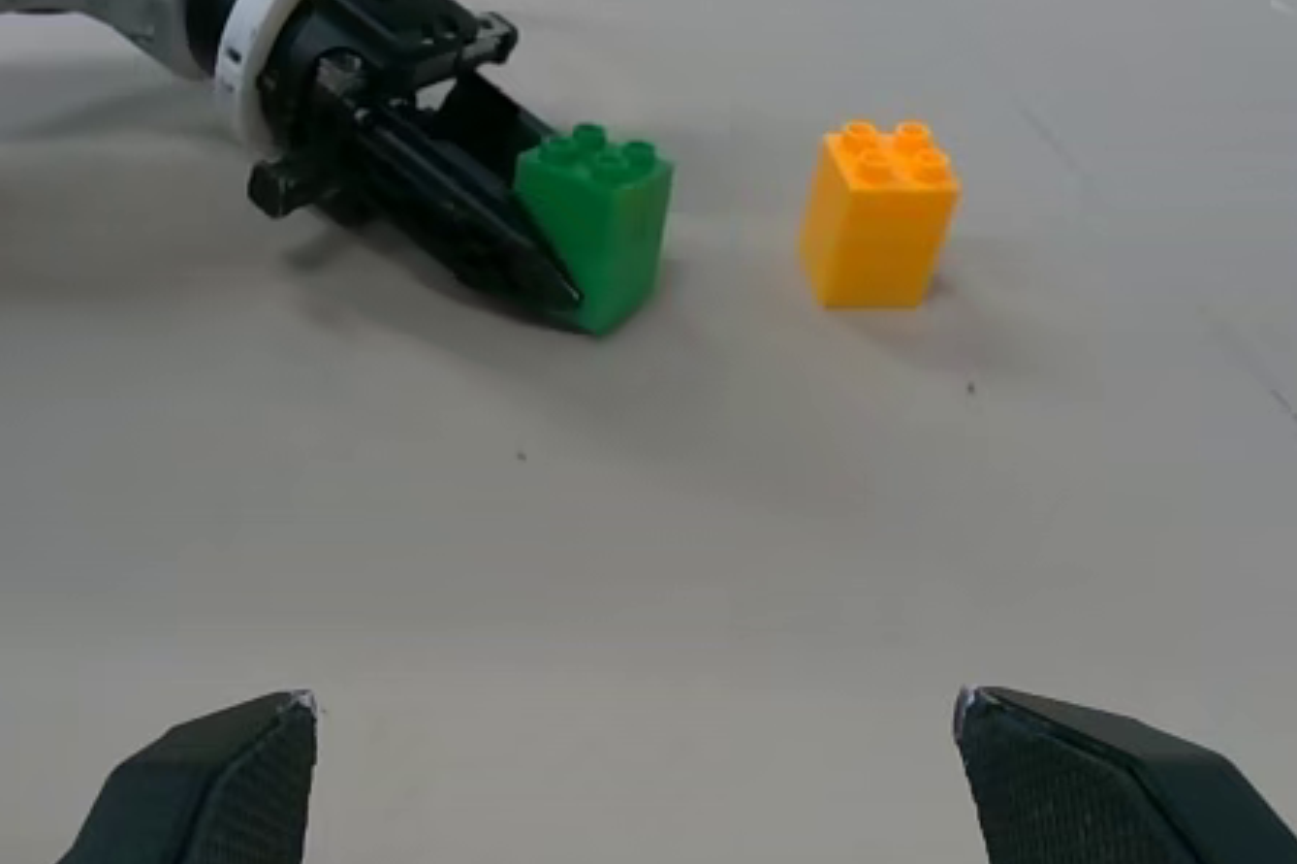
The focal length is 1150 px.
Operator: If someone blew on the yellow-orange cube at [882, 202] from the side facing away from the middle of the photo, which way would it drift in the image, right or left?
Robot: Left
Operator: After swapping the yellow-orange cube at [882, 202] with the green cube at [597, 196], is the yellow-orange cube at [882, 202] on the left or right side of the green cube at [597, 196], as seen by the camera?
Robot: Left
